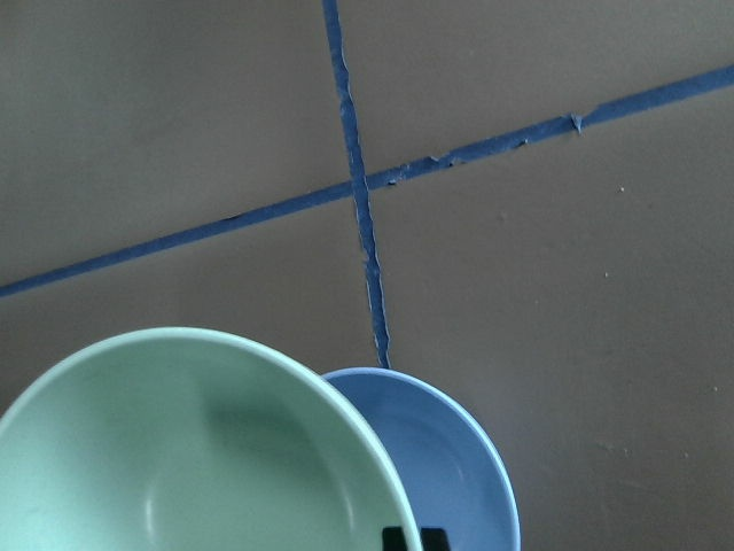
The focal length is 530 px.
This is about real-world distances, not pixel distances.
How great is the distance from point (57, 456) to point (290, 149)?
23.7cm

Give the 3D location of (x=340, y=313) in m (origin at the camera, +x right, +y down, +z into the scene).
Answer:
(-0.018, 0.025, 0.330)

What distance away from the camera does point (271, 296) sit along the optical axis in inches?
13.86

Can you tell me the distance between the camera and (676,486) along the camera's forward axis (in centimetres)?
25.0

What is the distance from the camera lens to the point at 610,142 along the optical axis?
0.906 ft

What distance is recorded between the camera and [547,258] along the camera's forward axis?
0.931 ft

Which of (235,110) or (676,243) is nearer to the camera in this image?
(676,243)

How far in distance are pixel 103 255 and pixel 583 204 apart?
1.156 feet

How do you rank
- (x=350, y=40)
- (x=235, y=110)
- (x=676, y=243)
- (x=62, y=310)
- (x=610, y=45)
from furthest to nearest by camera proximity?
(x=62, y=310)
(x=235, y=110)
(x=350, y=40)
(x=610, y=45)
(x=676, y=243)

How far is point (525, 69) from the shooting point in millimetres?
298

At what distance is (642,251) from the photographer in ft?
0.87

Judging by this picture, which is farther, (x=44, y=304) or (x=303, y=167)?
(x=44, y=304)

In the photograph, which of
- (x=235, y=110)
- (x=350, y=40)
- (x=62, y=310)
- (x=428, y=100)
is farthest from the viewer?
(x=62, y=310)

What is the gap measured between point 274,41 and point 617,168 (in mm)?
243

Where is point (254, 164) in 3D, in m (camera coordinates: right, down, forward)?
(-0.079, -0.076, 0.368)

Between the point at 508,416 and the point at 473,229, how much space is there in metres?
0.10

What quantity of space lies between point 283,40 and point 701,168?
270 mm

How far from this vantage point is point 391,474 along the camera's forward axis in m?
0.16

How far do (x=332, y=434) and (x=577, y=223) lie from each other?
177 millimetres

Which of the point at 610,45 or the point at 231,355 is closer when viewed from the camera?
the point at 231,355

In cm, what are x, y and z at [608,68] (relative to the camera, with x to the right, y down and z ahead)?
(12.7, -10.9, 28.0)

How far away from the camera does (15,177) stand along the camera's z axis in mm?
475

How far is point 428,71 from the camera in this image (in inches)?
12.65
